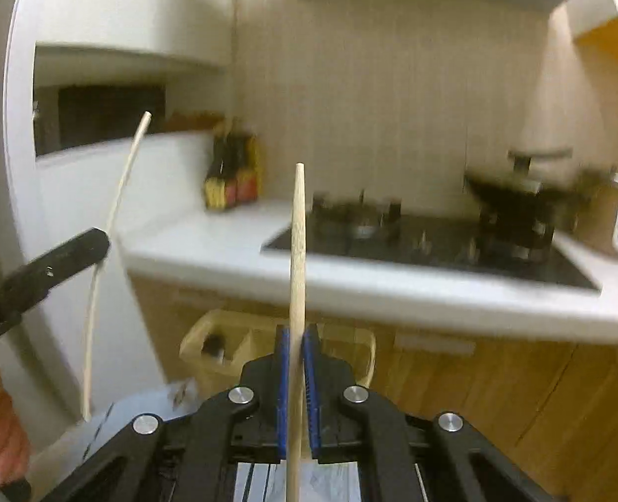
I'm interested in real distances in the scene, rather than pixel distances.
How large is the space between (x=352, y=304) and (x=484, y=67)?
0.861 metres

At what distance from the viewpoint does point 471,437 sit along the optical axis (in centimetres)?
5.7

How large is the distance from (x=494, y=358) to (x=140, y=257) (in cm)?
75.1

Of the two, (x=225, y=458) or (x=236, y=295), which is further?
(x=236, y=295)

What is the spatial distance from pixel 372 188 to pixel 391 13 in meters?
0.620

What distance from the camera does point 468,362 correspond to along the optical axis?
464 mm

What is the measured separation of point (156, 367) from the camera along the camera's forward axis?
0.770 m

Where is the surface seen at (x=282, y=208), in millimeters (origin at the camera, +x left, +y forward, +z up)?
(81, 940, 131)

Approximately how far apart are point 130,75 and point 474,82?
43.86 inches

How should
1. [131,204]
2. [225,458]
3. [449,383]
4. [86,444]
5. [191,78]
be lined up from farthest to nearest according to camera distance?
1. [191,78]
2. [131,204]
3. [449,383]
4. [86,444]
5. [225,458]

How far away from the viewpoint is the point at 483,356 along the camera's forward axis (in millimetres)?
451

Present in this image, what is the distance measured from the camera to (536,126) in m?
0.722

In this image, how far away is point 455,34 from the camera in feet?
2.315

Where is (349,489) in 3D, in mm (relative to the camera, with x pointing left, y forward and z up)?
(-48, 255, -259)

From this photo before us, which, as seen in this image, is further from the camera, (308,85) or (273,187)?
(273,187)

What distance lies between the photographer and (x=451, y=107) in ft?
2.652

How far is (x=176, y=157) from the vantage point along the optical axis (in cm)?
79.0

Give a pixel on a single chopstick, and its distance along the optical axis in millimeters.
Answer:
[297, 327], 111 millimeters
